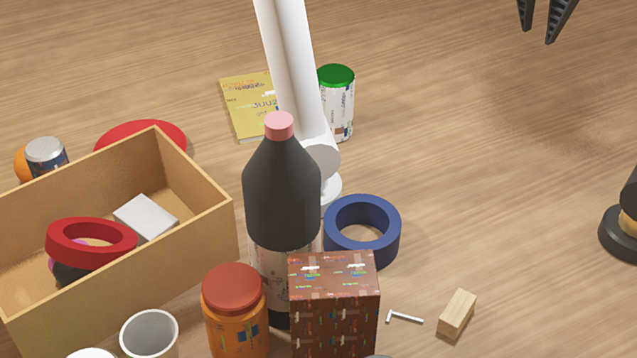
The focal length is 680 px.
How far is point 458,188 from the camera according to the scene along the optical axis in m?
1.063

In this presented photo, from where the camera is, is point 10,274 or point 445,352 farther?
point 10,274

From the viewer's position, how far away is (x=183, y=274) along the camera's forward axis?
2.935 ft

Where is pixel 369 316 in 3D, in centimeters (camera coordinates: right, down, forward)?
(5.6, 15.1, 74.3)

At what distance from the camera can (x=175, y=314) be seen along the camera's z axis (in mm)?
891

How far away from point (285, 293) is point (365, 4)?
0.853m

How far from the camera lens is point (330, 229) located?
3.067 ft

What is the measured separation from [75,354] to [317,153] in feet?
1.311

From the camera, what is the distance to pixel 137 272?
32.79 inches

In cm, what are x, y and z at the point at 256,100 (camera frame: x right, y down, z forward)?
(-11.1, -14.0, 120.7)

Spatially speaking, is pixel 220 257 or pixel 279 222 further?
pixel 220 257

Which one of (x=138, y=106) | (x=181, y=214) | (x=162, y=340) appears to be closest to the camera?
(x=162, y=340)

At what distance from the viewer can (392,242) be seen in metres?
0.921

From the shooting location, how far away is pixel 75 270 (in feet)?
2.839

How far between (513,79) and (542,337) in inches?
22.62

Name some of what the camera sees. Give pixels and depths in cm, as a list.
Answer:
- block (145, 219): 95.7 cm
- hex key (402, 317): 88.3 cm

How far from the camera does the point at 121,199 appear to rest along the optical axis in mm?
1018

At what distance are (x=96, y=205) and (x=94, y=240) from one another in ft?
0.169
